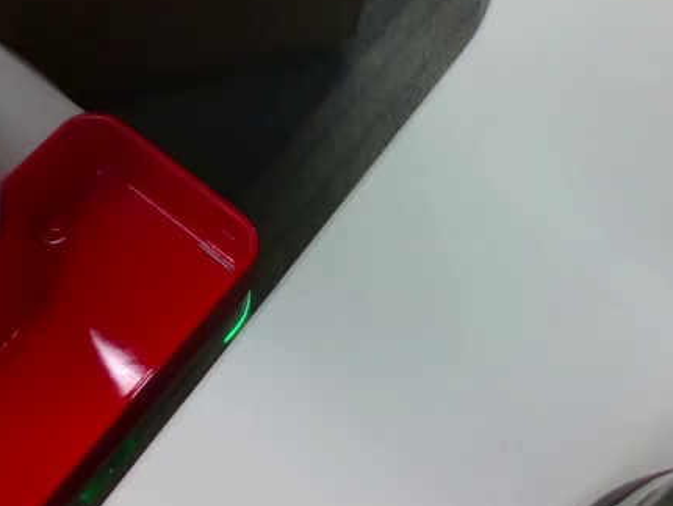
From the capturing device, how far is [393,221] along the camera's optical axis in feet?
0.746

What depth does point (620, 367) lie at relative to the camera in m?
0.221

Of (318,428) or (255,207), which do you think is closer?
(318,428)

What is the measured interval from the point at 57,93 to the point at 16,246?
0.132 meters

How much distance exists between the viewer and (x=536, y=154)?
0.236m

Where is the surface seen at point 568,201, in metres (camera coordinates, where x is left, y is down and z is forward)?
(-0.057, -0.013, 0.233)

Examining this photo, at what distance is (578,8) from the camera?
25.1 cm

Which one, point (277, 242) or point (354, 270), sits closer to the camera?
point (354, 270)

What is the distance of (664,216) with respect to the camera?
0.234 m

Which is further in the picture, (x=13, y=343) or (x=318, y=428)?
(x=13, y=343)

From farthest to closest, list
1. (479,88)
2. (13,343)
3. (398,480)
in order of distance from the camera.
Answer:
(13,343)
(479,88)
(398,480)

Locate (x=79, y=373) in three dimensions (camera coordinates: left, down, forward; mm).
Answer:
(178, 83, 665)

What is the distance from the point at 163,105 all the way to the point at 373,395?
87.0cm

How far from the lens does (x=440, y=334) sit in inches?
8.64

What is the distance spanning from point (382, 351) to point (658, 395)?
0.064 m

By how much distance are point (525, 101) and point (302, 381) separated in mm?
92

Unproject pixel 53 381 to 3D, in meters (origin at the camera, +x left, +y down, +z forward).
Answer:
(0.193, 0.088, 0.661)

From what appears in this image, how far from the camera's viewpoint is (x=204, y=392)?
0.211 metres

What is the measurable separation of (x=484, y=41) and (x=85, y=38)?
73.2 cm

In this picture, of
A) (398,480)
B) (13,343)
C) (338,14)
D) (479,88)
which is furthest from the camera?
(338,14)

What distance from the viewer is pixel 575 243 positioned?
229mm

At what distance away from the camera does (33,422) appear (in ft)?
2.132

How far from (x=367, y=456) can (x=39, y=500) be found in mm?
480
